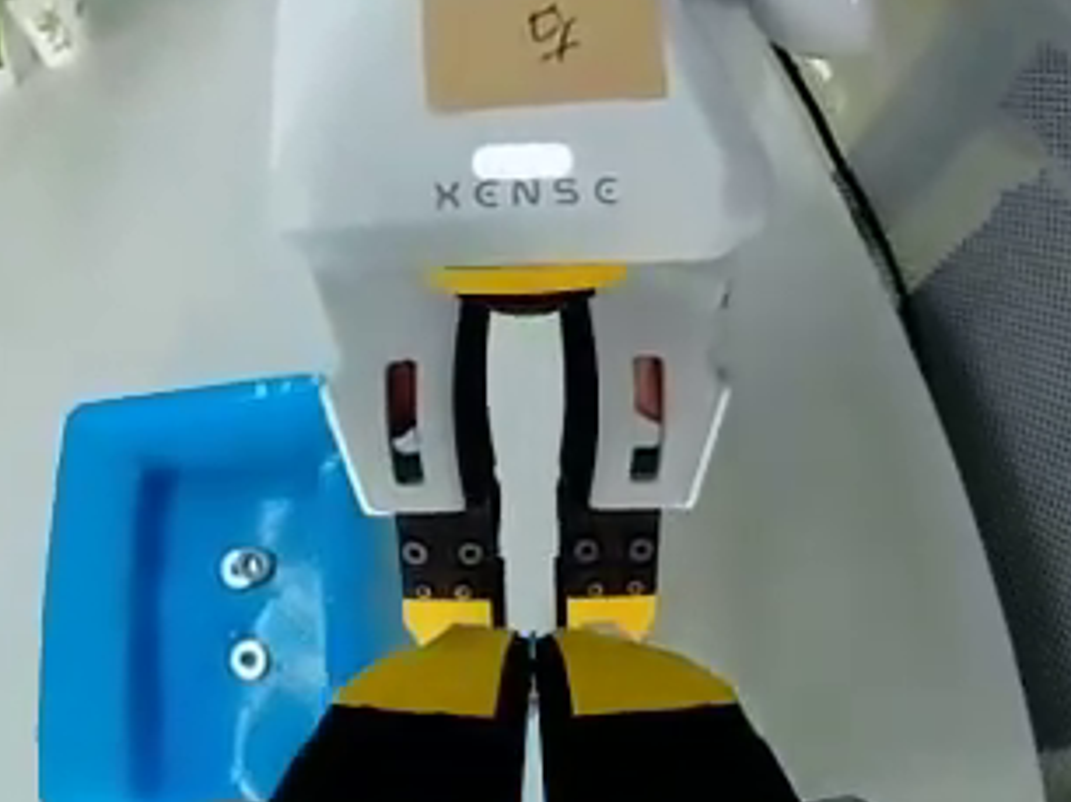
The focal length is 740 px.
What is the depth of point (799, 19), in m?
0.08
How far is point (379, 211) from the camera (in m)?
0.08
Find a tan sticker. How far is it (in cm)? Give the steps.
Location: (509, 40)
Opposite edges: (426, 46), (660, 32)
Size in pixels = sqrt((660 - 426)**2 + (46 - 32)**2) = 234 px
Physical size ~ 2.5 cm
Distance = focal length * physical size / size in pixels = 740 * 2.5 / 234 = 7.9 cm
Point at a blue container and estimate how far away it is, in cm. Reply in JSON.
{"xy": [190, 478], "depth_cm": 29.2}
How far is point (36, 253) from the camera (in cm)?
38.3
